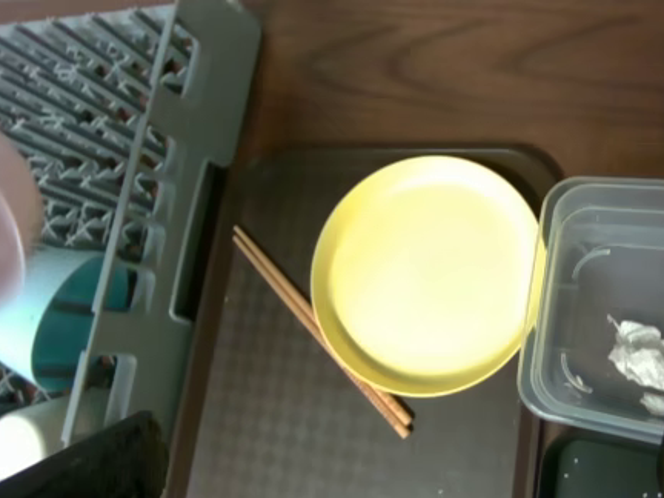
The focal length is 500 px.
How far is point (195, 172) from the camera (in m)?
0.445
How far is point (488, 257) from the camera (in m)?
0.385
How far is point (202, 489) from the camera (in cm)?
41.9
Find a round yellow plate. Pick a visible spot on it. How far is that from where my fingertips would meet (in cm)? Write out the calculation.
Where the fingertips would meet: pixel (404, 457), depth ≈ 9.5 cm
Round yellow plate: pixel (421, 266), depth ≈ 40.0 cm
Ahead = object depth − fingertip depth = 40.0 − 9.5 = 30.5 cm
Right of the fingertips ≈ 1.3 cm
Down from the fingertips ≈ -4.1 cm
Straight-line distance = √(ahead² + right² + down²) = √(30.5² + 1.3² + (-4.1)²) = 30.8 cm
